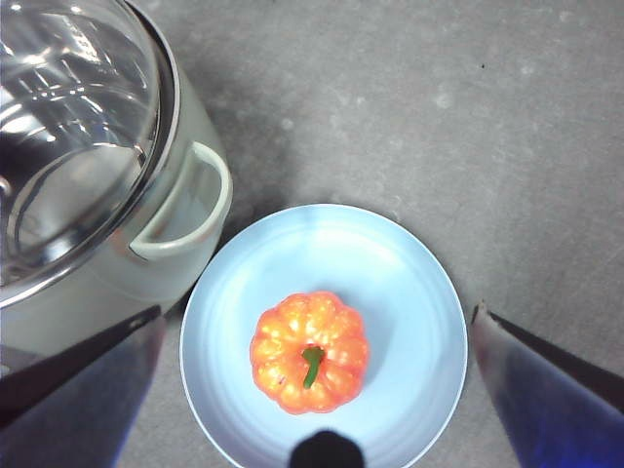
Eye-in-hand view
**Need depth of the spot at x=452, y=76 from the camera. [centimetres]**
41.9 cm

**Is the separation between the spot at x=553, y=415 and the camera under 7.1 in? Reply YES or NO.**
YES

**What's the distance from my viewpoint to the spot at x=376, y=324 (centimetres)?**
33.3 cm

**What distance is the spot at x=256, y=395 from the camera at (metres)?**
0.318 m

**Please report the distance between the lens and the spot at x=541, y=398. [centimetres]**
9.8 cm

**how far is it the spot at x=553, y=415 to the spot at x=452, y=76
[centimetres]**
38.3 cm

